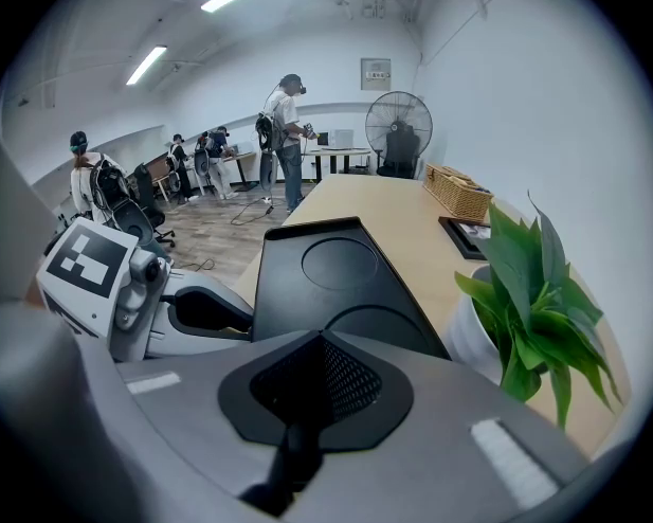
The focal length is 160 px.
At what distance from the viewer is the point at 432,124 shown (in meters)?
1.24

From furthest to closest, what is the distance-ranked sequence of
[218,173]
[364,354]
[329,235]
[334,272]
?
[218,173], [329,235], [334,272], [364,354]

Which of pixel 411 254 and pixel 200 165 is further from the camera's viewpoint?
pixel 200 165

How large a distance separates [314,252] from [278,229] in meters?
0.07

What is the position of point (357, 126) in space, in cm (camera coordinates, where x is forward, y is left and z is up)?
(205.2, -50.2, 216.0)

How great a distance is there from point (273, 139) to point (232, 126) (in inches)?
86.11

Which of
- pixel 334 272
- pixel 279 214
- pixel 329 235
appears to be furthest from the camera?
pixel 279 214

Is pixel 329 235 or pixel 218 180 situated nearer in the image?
pixel 329 235

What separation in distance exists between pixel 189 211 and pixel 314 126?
2.83 meters

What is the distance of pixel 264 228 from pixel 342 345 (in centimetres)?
189.3

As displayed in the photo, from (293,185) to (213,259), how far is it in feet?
4.05

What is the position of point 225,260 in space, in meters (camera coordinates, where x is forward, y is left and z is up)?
(1.389, 0.972, -0.002)

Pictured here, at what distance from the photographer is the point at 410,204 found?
1.452ft

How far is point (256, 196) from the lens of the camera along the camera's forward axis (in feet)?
8.53

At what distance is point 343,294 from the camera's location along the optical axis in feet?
0.46

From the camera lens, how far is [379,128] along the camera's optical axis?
146.3 cm

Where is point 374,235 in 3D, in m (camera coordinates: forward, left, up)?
(0.327, -0.101, 0.055)

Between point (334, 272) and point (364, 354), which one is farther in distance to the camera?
point (334, 272)

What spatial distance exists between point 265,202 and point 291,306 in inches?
101.71

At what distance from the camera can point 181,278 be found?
128mm

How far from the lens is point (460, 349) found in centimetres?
9.4

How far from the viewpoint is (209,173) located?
2.26 metres

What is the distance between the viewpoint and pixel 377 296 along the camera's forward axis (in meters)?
0.14
